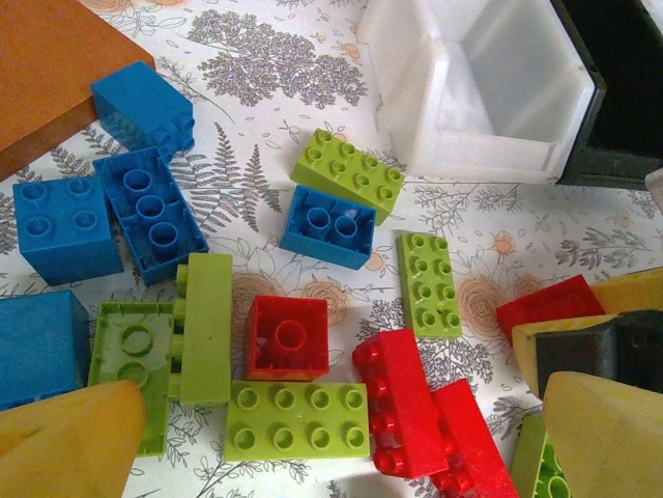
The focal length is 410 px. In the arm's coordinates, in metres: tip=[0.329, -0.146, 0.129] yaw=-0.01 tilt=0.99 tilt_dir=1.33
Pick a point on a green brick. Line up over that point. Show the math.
Green brick: pixel (277, 420)
Going straight down, the gripper lands at: (272, 430)
Error right in the image ≈ 0.002 m
Error up in the image ≈ 0.004 m
Image right, in the arm's axes = (cos(yaw), sin(yaw)) = (cos(-0.01), sin(-0.01)) = (1.000, -0.010)
Image up, in the arm's axes = (-sin(yaw), cos(yaw)) = (0.010, 1.000)
Move = error right · image right + error up · image up = 0.002 · (1.000, -0.010) + 0.004 · (0.010, 1.000) = (0.002, 0.004) m
Target = tip + move = (0.329, -0.146) + (0.002, 0.004) = (0.331, -0.142) m
Distance to move = √(0.002² + 0.004²) = 0.004 m
Already lined up (within 0.02 m)? 0.004 < 0.02, so yes
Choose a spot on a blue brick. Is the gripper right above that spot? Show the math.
Blue brick: pixel (329, 228)
Going straight down, the gripper lands at: (272, 430)
Error right in the image ≈ 0.027 m
Error up in the image ≈ 0.105 m
Image right, in the arm's axes = (cos(yaw), sin(yaw)) = (cos(-0.01), sin(-0.01)) = (1.000, -0.010)
Image up, in the arm's axes = (-sin(yaw), cos(yaw)) = (0.010, 1.000)
Move = error right · image right + error up · image up = 0.027 · (1.000, -0.010) + 0.105 · (0.010, 1.000) = (0.028, 0.105) m
Target = tip + move = (0.329, -0.146) + (0.028, 0.105) = (0.357, -0.041) m
Distance to move = √(0.028² + 0.105²) = 0.109 m
Lined up (within 0.02 m)? 0.109 ≥ 0.02, so no
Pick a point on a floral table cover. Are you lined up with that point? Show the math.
Floral table cover: pixel (272, 72)
Going straight down, the gripper lands at: (272, 430)
Error right in the image ≈ -0.013 m
Error up in the image ≈ 0.233 m
Image right, in the arm's axes = (cos(yaw), sin(yaw)) = (cos(-0.01), sin(-0.01)) = (1.000, -0.010)
Image up, in the arm's axes = (-sin(yaw), cos(yaw)) = (0.010, 1.000)
Move = error right · image right + error up · image up = -0.013 · (1.000, -0.010) + 0.233 · (0.010, 1.000) = (-0.011, 0.233) m
Target = tip + move = (0.329, -0.146) + (-0.011, 0.233) = (0.318, 0.087) m
Distance to move = √((-0.011)² + 0.233²) = 0.233 m
Lined up (within 0.02 m)? 0.233 ≥ 0.02, so no
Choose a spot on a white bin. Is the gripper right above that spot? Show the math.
White bin: pixel (487, 87)
Going straight down, the gripper lands at: (272, 430)
Error right in the image ≈ 0.168 m
Error up in the image ≈ 0.272 m
Image right, in the arm's axes = (cos(yaw), sin(yaw)) = (cos(-0.01), sin(-0.01)) = (1.000, -0.010)
Image up, in the arm's axes = (-sin(yaw), cos(yaw)) = (0.010, 1.000)
Move = error right · image right + error up · image up = 0.168 · (1.000, -0.010) + 0.272 · (0.010, 1.000) = (0.171, 0.270) m
Target = tip + move = (0.329, -0.146) + (0.171, 0.270) = (0.500, 0.124) m
Distance to move = √(0.171² + 0.270²) = 0.320 m
Lined up (within 0.02 m)? 0.320 ≥ 0.02, so no
